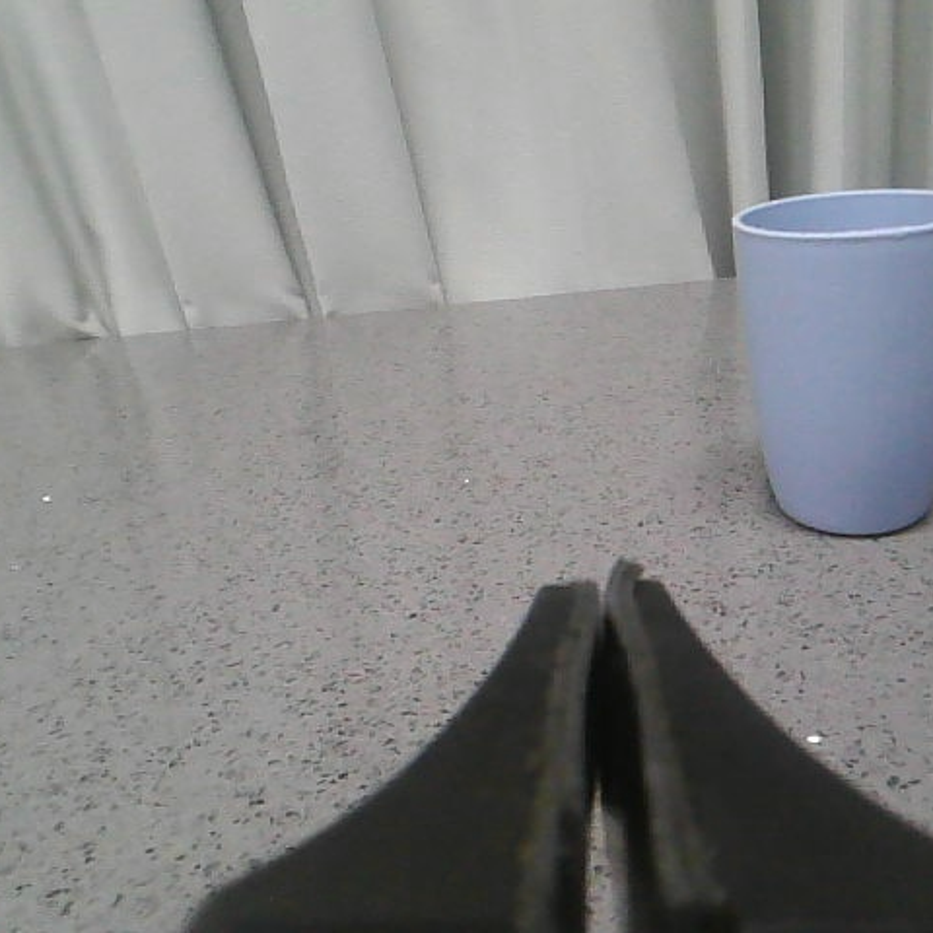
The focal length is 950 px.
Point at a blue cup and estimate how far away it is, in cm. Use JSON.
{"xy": [860, 354], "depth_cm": 28.7}
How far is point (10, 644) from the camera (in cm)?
30.8
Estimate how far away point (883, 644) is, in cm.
26.6
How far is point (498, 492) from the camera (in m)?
0.382
